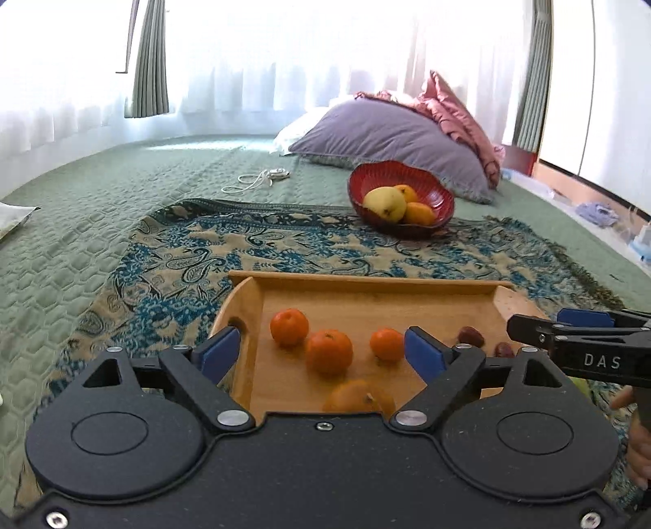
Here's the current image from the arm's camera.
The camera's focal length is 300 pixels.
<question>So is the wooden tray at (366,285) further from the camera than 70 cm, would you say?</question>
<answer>nope</answer>
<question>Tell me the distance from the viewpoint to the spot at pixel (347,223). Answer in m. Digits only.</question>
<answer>0.545</answer>
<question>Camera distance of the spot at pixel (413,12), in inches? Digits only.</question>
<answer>46.3</answer>
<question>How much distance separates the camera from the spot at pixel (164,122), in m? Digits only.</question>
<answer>1.453</answer>
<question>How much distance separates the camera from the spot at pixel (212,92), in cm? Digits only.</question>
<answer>140.4</answer>
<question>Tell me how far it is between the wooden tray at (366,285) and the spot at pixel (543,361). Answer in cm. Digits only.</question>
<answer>27.9</answer>
